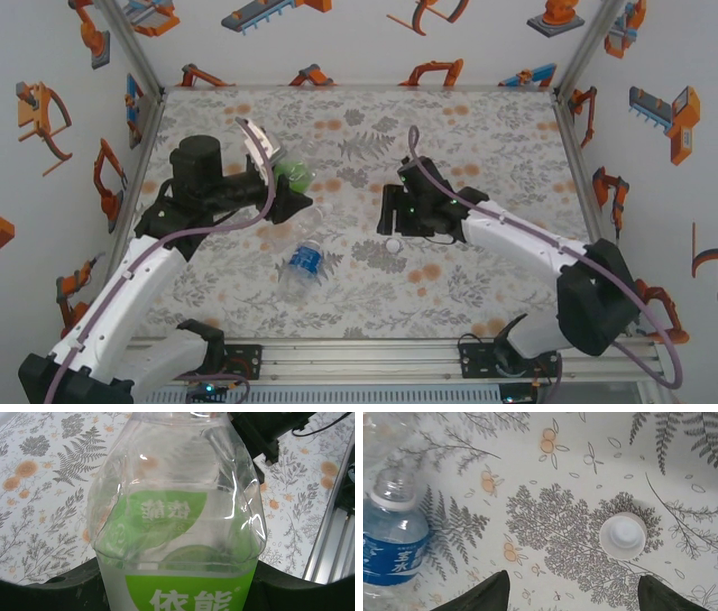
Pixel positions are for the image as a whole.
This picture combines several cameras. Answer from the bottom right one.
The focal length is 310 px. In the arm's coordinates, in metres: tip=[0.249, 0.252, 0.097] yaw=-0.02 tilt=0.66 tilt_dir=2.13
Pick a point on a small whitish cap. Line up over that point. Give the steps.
Small whitish cap: pixel (622, 535)
Where the gripper would land: (616, 534)
Offset right in the image ~ 0.005 m
Offset up in the image ~ 0.000 m
Image right, in the arm's axes = (cos(yaw), sin(yaw)) = (cos(-0.02), sin(-0.02)) = (1.000, -0.020)
Image up, in the arm's axes = (-sin(yaw), cos(yaw)) = (0.020, 1.000)
Move = offset right * image right + offset up * image up = 0.005 * (1.000, -0.020) + 0.000 * (0.020, 1.000) = (0.005, 0.000) m
Goal = tip + move = (0.249, 0.252) + (0.005, 0.000) = (0.254, 0.252) m
Length of the move = sqrt(0.005**2 + 0.000**2) = 0.005 m
Lined up already (within 0.02 m)? 0.005 < 0.02, so yes
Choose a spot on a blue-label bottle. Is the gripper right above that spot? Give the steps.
Blue-label bottle: pixel (379, 552)
Where the gripper would land: (616, 534)
Offset right in the image ~ -0.169 m
Offset up in the image ~ -0.020 m
Image right, in the arm's axes = (cos(yaw), sin(yaw)) = (cos(-0.02), sin(-0.02)) = (1.000, -0.020)
Image up, in the arm's axes = (-sin(yaw), cos(yaw)) = (0.020, 1.000)
Move = offset right * image right + offset up * image up = -0.169 * (1.000, -0.020) + (-0.020) * (0.020, 1.000) = (-0.169, -0.017) m
Goal = tip + move = (0.249, 0.252) + (-0.169, -0.017) = (0.080, 0.235) m
Length of the move = sqrt((-0.169)**2 + (-0.017)**2) = 0.170 m
Lined up (within 0.02 m)? 0.170 >= 0.02, so no
